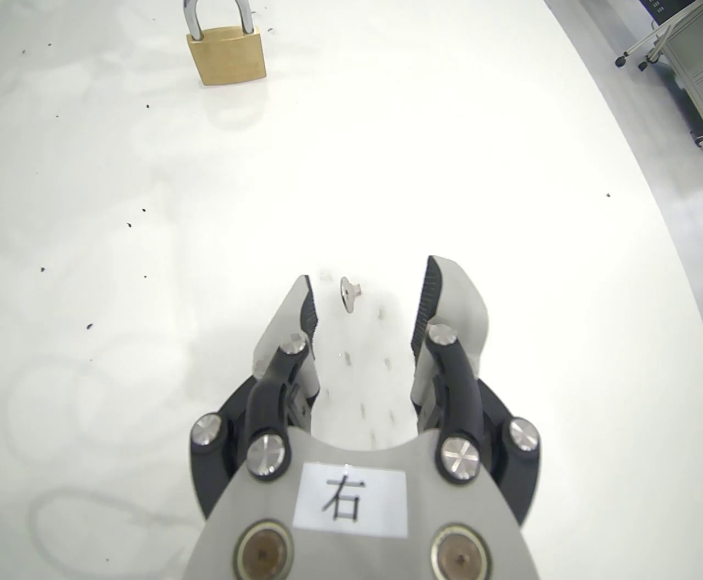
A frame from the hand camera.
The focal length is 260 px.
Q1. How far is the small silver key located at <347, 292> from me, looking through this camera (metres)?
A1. Maybe 0.163 m.

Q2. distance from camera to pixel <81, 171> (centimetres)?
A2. About 15.5 cm.

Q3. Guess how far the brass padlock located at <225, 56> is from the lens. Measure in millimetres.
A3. Looks like 165 mm.

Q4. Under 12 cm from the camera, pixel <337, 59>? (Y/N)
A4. N

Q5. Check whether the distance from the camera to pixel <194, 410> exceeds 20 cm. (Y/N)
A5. N

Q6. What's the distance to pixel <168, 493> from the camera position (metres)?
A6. The depth is 0.127 m.

